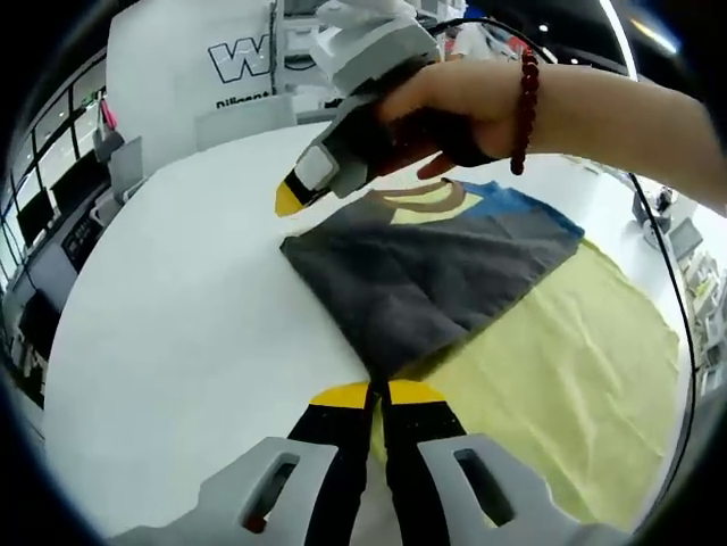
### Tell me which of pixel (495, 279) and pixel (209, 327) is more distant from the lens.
Pixel (495, 279).

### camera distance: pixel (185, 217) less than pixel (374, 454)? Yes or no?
No.

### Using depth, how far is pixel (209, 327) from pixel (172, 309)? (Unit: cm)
5.2 centimeters.

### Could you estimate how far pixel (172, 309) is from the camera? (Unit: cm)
15.1 centimeters.

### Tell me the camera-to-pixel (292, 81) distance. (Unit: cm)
170.1 centimeters.

